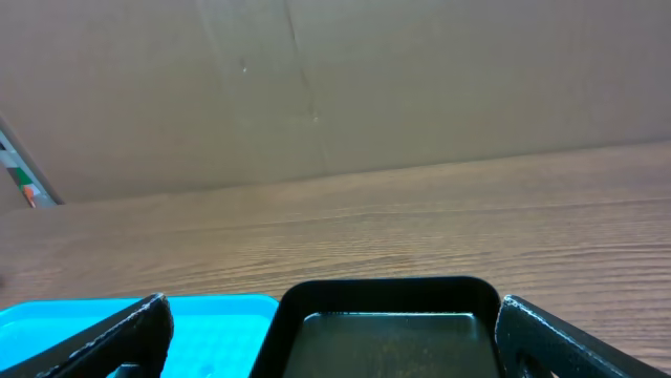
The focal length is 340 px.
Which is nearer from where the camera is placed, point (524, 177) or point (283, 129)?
point (524, 177)

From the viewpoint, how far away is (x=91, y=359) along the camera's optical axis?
65mm

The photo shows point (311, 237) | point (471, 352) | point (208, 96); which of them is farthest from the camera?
point (208, 96)

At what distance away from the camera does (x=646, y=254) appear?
1.109ft

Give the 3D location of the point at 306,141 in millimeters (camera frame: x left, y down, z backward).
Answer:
(49, -88, -647)

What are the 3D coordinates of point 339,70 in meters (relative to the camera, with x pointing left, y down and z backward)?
(-0.011, -0.197, -0.575)

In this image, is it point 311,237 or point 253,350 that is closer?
point 253,350

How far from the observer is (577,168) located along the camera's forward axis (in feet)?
1.68

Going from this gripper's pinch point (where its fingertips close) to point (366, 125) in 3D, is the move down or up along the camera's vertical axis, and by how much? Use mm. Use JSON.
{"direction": "up", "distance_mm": 147}

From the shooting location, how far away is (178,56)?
61.1 cm

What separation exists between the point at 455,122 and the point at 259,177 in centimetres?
39.4

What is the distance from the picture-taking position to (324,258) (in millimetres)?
436

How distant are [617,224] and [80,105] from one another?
37.40 inches

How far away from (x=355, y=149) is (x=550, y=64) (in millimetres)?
337

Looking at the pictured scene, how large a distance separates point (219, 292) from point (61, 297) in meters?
0.25

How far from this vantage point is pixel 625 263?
33.3cm

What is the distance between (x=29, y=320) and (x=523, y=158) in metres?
0.76

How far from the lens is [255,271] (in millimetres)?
441

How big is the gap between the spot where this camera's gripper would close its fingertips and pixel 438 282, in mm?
235

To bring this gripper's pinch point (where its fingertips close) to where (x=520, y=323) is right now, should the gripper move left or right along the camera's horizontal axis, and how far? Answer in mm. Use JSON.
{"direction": "right", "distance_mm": 47}

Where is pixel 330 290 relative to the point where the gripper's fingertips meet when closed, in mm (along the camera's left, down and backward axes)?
(1, 65, -235)

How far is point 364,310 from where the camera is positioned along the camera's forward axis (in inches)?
12.97

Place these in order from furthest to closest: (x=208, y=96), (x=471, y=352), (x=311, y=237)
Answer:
(x=208, y=96), (x=311, y=237), (x=471, y=352)

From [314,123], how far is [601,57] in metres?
0.46

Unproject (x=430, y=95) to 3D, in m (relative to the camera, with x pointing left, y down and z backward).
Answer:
(-0.164, -0.155, -0.569)

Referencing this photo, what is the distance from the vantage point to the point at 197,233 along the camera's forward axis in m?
0.57

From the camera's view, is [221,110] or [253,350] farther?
[221,110]
